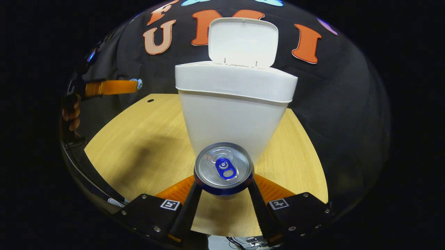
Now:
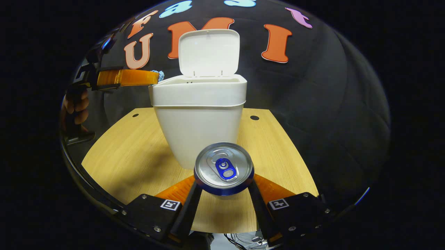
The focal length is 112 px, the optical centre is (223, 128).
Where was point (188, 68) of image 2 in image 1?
[218, 54]
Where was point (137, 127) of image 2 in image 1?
[151, 113]
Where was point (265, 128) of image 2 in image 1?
[288, 128]
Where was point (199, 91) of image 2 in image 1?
[244, 77]
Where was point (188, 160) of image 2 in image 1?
hidden
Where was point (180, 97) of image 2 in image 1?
[219, 81]
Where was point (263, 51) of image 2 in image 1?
[293, 49]
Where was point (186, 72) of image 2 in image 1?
[215, 58]
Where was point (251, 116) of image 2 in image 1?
hidden
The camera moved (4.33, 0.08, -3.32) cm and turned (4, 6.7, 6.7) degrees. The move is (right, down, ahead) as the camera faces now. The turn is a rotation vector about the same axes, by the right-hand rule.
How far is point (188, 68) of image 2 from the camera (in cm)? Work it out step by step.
Same point in image 1: (218, 54)
Lens distortion: too large to triangulate
Depth ≈ 30.4 cm
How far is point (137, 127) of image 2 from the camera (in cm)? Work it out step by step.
Same point in image 1: (151, 113)
Lens distortion: too large to triangulate
Depth ≈ 51.5 cm
